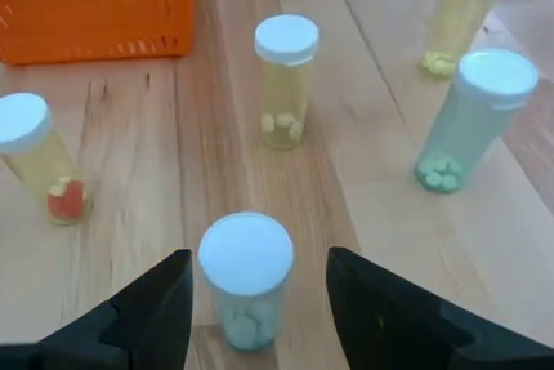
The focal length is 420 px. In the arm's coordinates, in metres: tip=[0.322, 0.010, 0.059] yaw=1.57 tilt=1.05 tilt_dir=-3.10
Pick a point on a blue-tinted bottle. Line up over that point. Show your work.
Blue-tinted bottle: pixel (246, 279)
Going straight down, the gripper lands at: (264, 270)
Gap right in the image ≈ -0.005 m
Gap up in the image ≈ -0.002 m
Image right, in the arm's axes = (cos(yaw), sin(yaw)) = (cos(1.57), sin(1.57)) = (0.001, 1.000)
Image up, in the arm's axes = (-sin(yaw), cos(yaw)) = (-1.000, 0.001)
Move = gap right · image right + gap up · image up = -0.005 · (0.001, 1.000) + (-0.002) · (-1.000, 0.001) = (0.002, -0.005) m
New position = tip + move = (0.322, 0.010) + (0.002, -0.005) = (0.324, 0.005) m
Distance to move = √(0.002² + (-0.005)²) = 0.005 m
Lined up already (within 0.02 m)? 0.005 < 0.02, so yes
